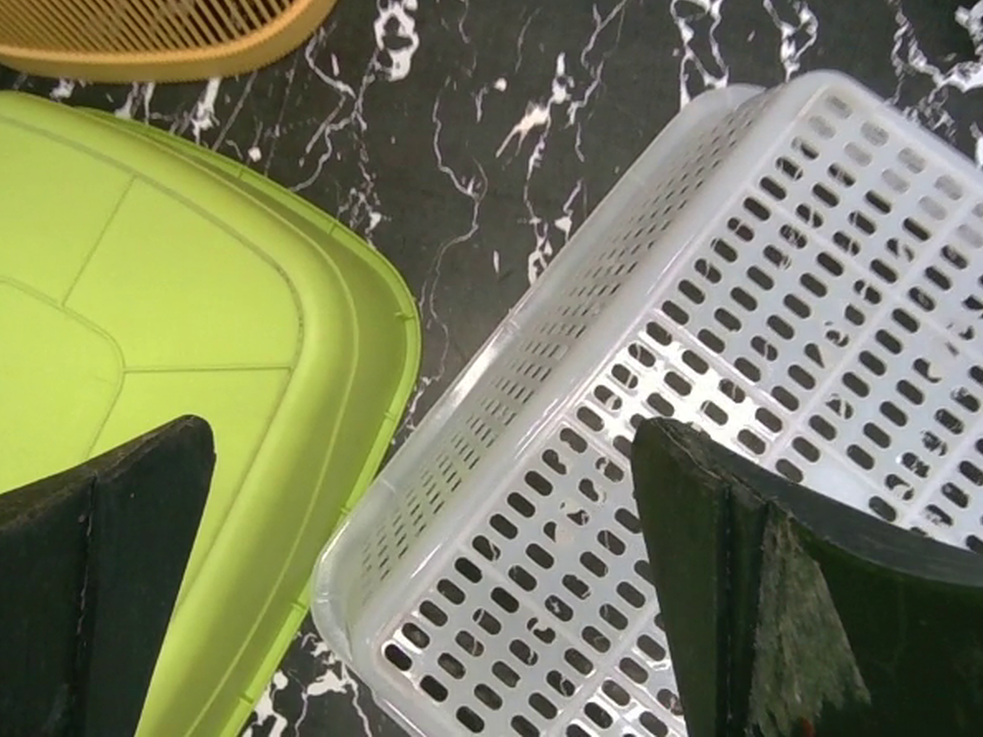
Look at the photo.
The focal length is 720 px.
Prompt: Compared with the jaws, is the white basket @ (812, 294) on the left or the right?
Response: Should be right.

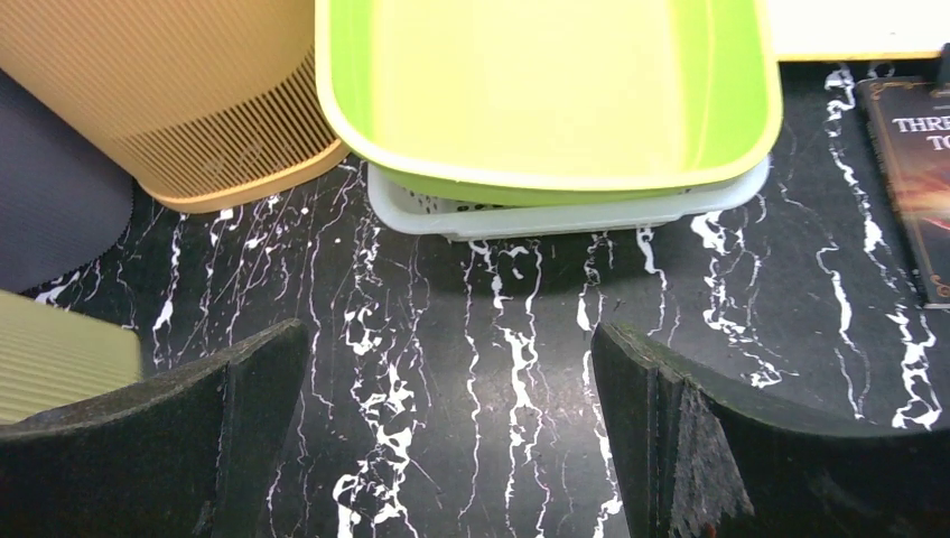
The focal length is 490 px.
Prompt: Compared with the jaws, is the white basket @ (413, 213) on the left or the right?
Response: Should be left.

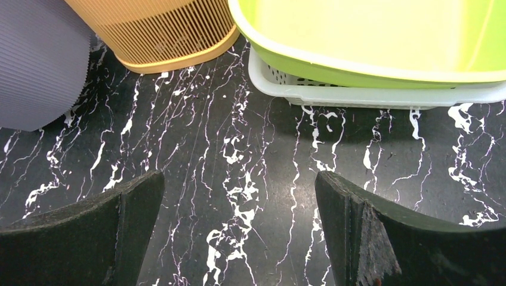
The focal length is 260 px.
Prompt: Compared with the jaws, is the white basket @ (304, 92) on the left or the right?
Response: Should be right.

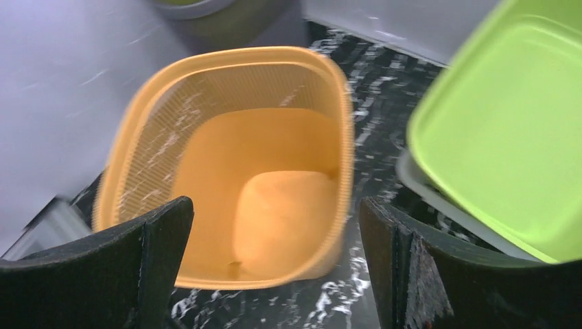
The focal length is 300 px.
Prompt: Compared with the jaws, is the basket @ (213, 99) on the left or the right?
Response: Should be left.

